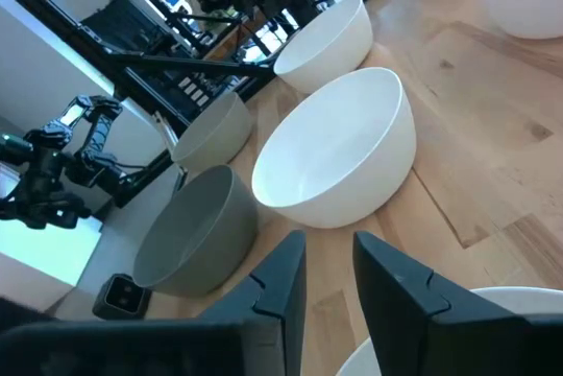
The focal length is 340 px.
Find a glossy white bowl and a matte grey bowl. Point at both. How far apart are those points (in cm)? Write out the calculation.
Glossy white bowl: at (530, 19), depth: about 25.8 cm
Matte grey bowl: at (192, 271), depth: about 31.5 cm
Offset across the image: about 34.6 cm
Depth offset = 31.5 - 25.8 = 5.7 cm
Straight-line distance = sqrt(offset across the image^2 + depth offset^2) = sqrt(34.6^2 + 5.7^2) = 35.1 cm
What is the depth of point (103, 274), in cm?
61.9
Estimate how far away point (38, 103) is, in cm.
324.7
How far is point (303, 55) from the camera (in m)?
0.548
